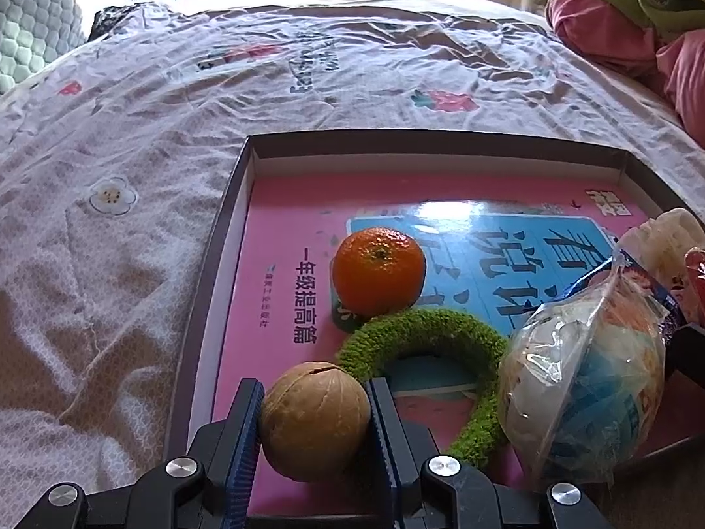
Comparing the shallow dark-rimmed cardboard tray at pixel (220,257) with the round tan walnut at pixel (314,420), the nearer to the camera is the round tan walnut.
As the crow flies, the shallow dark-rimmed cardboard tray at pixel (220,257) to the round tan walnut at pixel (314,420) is 10.5 centimetres.
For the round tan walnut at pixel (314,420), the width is 2.8 centimetres.
